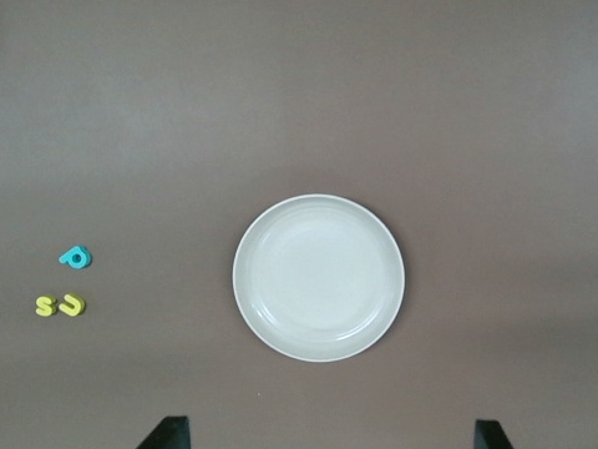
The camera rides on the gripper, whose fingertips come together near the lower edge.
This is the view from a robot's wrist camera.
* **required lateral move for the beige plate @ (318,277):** left
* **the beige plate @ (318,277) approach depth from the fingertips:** 0.413 meters
